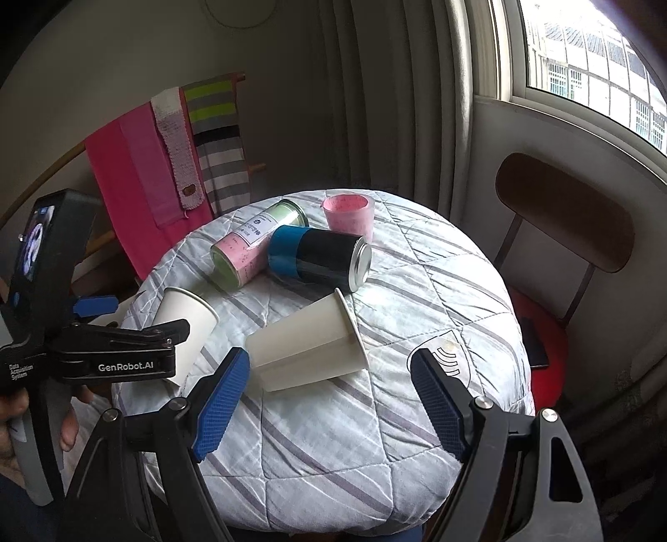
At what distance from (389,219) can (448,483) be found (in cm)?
37.8

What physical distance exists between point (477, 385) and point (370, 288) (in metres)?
0.163

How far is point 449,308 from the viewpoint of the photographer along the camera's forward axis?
0.862 ft

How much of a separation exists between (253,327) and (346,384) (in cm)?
12.4

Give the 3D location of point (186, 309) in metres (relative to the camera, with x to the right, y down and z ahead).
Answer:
(-0.142, 0.024, 0.228)

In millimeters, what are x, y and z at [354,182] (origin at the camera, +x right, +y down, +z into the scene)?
(133, -525, 1234)

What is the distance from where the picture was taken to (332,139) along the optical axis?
4.528 feet

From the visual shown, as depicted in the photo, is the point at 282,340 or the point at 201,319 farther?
the point at 201,319

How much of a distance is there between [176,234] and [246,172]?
0.428 meters

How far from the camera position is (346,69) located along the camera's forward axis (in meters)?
0.826

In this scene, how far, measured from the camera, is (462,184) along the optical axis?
0.729 m

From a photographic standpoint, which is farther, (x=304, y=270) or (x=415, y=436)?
(x=304, y=270)

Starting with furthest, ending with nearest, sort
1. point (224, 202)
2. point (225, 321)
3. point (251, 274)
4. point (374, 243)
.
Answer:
point (224, 202)
point (374, 243)
point (251, 274)
point (225, 321)

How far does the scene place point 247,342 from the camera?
20.1 centimetres

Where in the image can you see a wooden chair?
[563,212]

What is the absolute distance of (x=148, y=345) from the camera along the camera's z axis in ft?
0.400

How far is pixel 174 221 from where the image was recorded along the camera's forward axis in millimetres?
982

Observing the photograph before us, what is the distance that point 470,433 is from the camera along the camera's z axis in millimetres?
62
